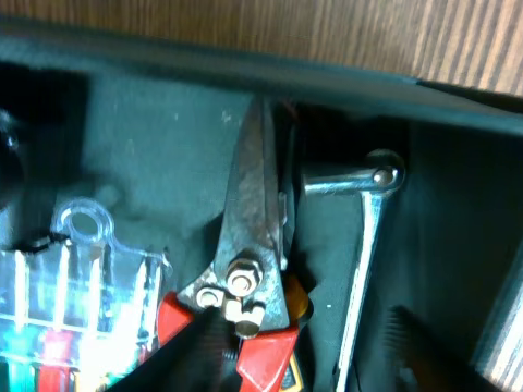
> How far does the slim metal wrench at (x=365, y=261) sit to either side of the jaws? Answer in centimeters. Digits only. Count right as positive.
2.4
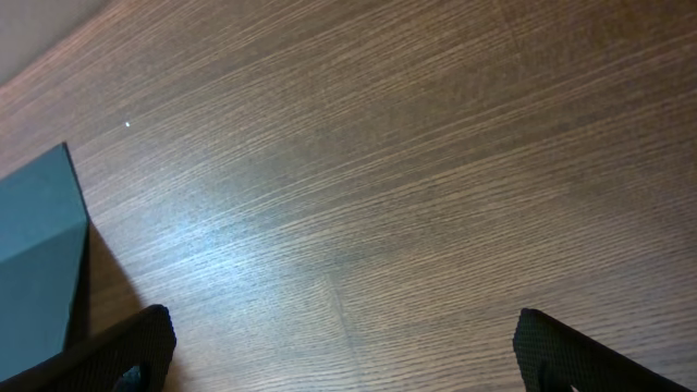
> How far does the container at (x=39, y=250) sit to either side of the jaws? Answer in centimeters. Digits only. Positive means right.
-29.5
